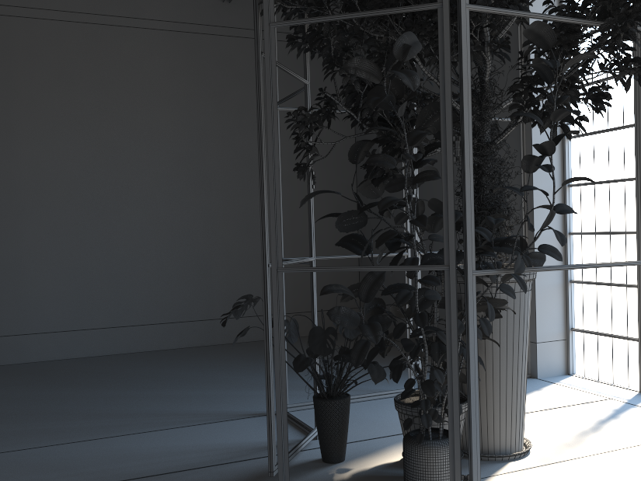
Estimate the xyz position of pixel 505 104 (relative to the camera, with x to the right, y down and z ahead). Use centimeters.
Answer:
(108, -80, 401)

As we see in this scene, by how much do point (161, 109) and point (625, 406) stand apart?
5.90m

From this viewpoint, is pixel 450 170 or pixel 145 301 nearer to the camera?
pixel 450 170

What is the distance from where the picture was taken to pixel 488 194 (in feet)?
13.1

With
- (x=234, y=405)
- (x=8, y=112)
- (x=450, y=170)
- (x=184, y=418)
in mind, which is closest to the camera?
(x=450, y=170)

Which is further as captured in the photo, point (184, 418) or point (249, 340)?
point (249, 340)

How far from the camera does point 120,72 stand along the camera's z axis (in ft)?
26.3

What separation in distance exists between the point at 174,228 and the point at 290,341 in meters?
4.39

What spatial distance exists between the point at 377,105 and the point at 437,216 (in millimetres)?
1084

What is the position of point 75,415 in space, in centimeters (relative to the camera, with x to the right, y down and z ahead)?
(-185, 132, 526)

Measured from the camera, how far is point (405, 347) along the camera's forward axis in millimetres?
3243

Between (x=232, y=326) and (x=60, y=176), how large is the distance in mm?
2639

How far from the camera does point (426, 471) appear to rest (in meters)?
3.37

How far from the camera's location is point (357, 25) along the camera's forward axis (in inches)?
137

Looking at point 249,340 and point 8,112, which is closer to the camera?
point 8,112

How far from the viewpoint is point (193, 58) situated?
27.3 feet

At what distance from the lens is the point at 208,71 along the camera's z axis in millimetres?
8400

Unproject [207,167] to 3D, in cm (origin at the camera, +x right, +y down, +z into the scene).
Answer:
(-136, -88, 839)

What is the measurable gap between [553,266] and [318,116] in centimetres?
150

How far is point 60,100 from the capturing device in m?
7.77

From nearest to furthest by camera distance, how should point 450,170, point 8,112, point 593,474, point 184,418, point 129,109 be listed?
point 450,170, point 593,474, point 184,418, point 8,112, point 129,109

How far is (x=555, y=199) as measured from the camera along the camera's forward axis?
19.7ft

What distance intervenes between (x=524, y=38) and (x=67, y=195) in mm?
5099
